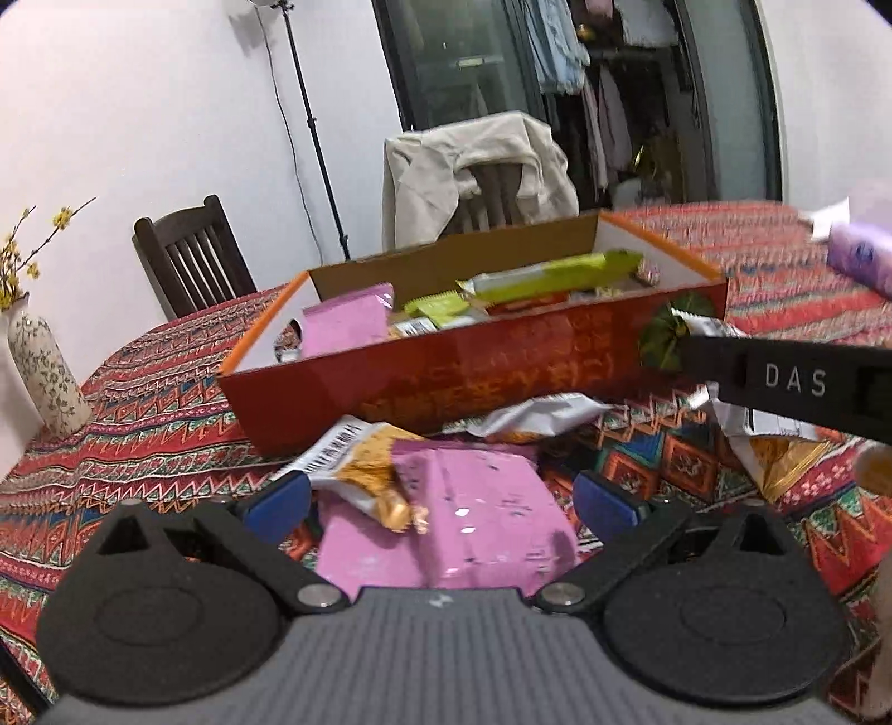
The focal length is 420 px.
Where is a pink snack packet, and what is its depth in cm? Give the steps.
Pixel: (348, 320)
Edges: (302, 332), (391, 310)
Size in pixels = √((391 − 302)² + (332 − 310)²) = 92 px
Real size ≈ 6.9 cm
Distance from the camera = focal length × real size / size in pixels = 420 × 6.9 / 92 = 31.5 cm
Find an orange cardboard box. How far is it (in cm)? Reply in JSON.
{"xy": [428, 381], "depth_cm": 23.9}
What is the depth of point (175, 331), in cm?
64.3
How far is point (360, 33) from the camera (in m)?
1.413
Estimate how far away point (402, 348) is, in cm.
22.7
